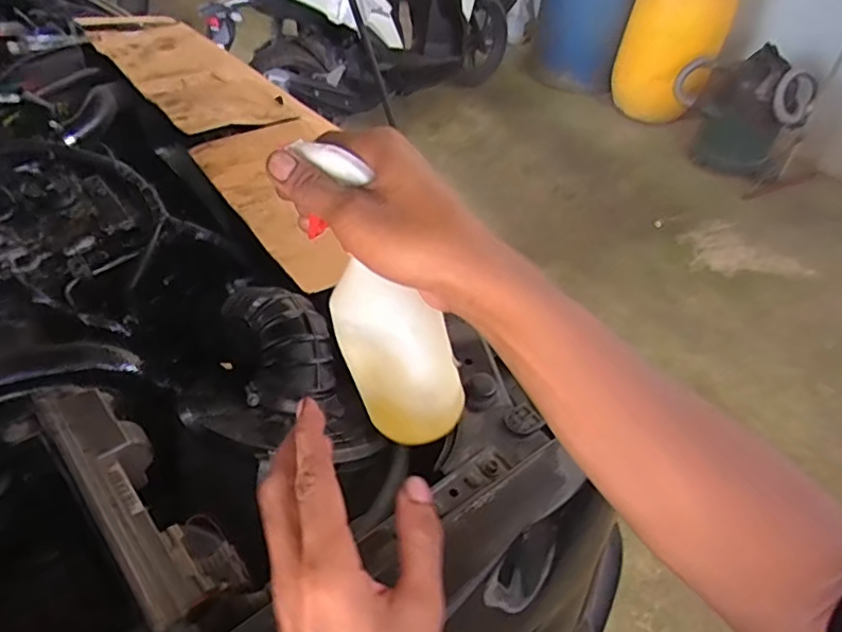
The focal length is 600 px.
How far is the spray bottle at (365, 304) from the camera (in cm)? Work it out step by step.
Endpoints: (328, 143), (428, 443)
Real span ≈ 20.4 cm
Apparent span = √((428 - 328)² + (443 - 143)²) = 316 px
Depth = focal length · real span / apparent span = 600 · 20.4 / 316 = 38.7 cm
